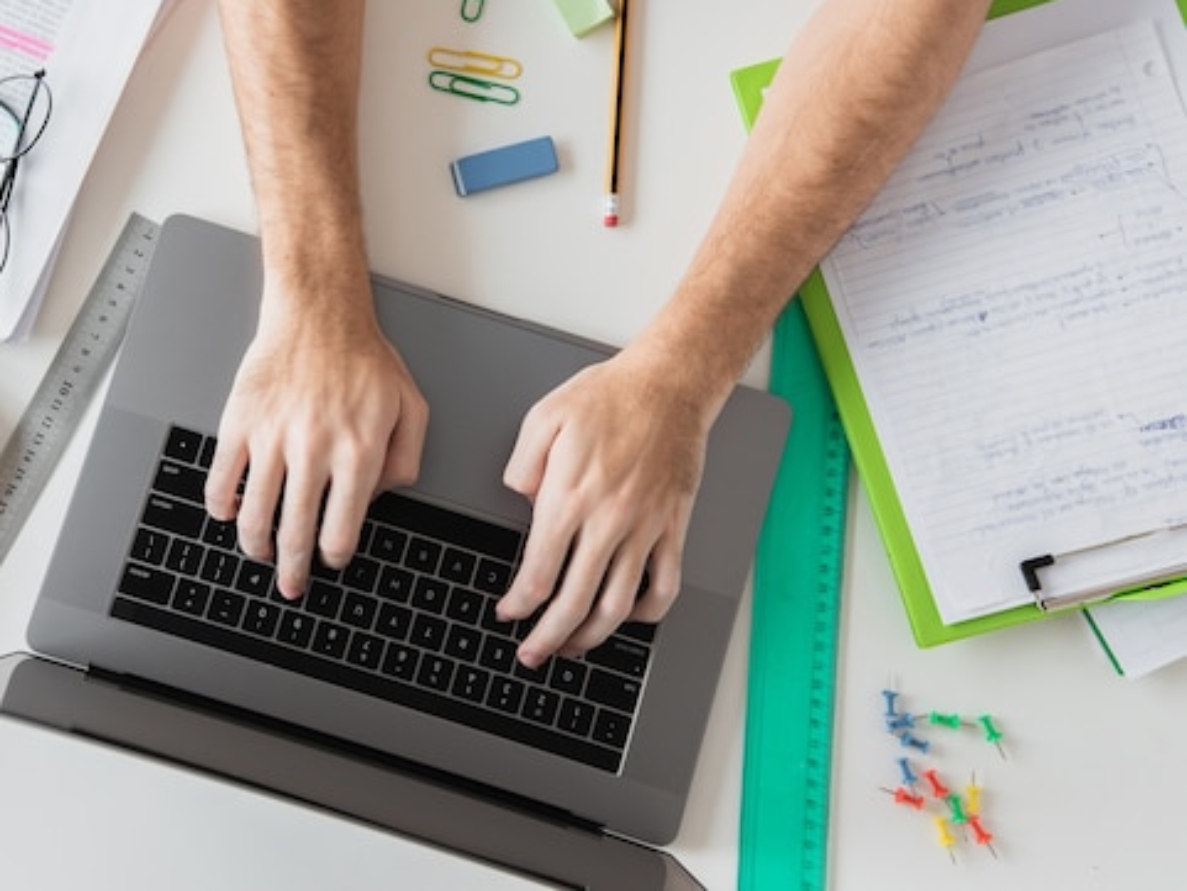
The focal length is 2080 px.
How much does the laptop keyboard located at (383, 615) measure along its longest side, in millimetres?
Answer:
271 millimetres
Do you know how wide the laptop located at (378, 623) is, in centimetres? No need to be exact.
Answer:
34 centimetres
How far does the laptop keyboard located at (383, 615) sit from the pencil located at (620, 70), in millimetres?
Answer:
322 millimetres
